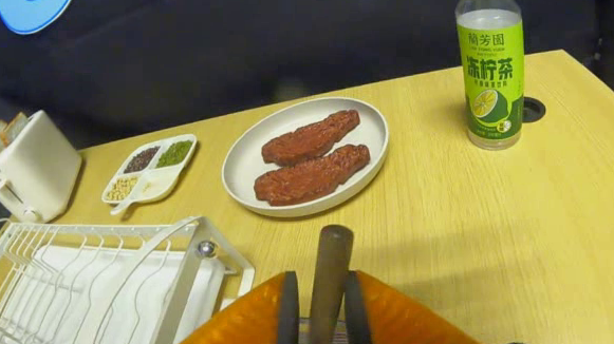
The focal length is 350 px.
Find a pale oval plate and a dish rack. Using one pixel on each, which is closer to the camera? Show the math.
Pale oval plate: pixel (243, 167), depth ~ 43.4 cm
Dish rack: pixel (84, 293), depth ~ 30.7 cm
Compare the depths: 30.7 < 43.4
Closer to the camera: dish rack
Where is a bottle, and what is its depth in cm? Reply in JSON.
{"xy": [487, 11], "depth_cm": 25.6}
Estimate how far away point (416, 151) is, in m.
0.362
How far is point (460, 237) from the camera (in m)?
0.257
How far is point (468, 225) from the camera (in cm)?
26.4
